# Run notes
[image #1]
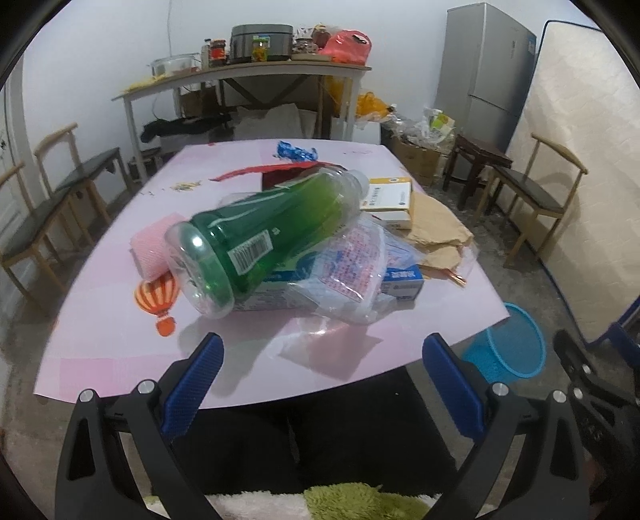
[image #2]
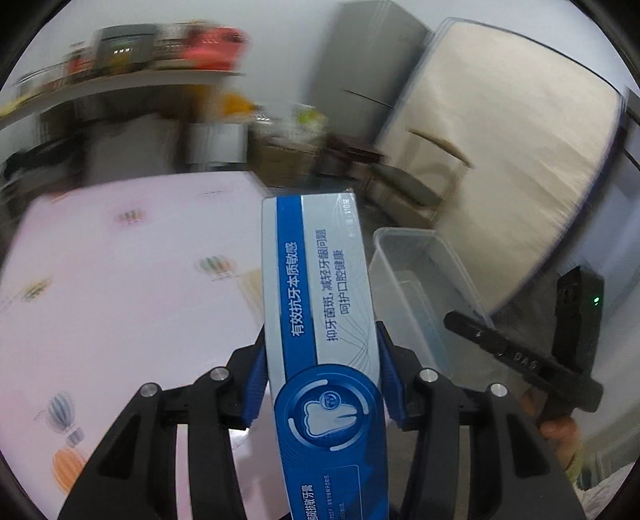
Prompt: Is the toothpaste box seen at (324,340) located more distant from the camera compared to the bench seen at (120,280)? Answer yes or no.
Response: no

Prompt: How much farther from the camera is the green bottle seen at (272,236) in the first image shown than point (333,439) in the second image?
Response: 83 millimeters

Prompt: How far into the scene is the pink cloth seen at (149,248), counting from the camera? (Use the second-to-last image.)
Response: 234 millimeters

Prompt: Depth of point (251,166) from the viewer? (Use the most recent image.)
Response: 1507 millimeters

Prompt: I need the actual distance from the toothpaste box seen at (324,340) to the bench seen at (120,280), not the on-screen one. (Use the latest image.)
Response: 303 millimeters

